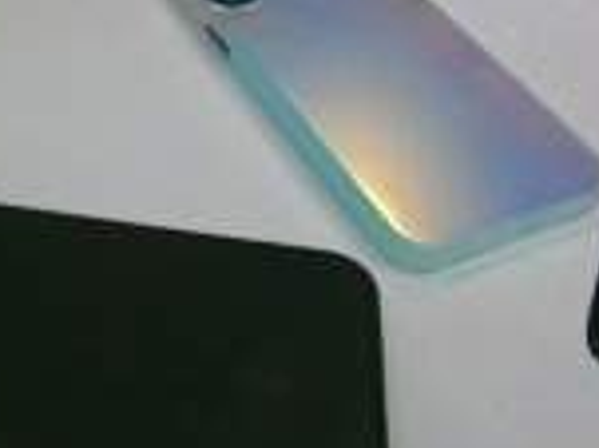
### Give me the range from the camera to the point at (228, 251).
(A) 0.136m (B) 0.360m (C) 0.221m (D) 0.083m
C

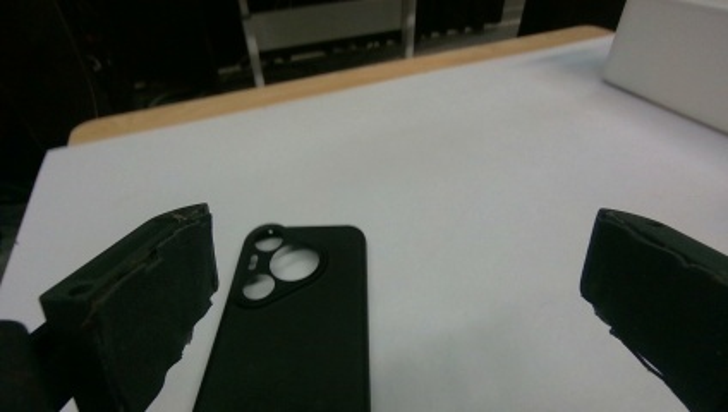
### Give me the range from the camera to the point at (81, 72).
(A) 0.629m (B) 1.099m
B

